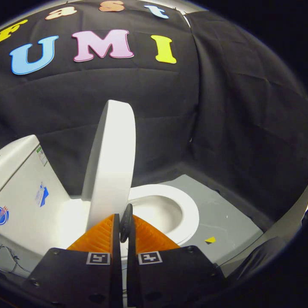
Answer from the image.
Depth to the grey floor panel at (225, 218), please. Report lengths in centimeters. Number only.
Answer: 70.0
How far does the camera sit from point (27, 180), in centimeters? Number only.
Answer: 23.7
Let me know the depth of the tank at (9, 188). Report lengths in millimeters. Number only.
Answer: 157
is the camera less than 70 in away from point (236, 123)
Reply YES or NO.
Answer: YES
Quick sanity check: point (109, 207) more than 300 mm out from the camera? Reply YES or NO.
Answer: NO
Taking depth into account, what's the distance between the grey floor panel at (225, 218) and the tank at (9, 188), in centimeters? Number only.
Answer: 102.5
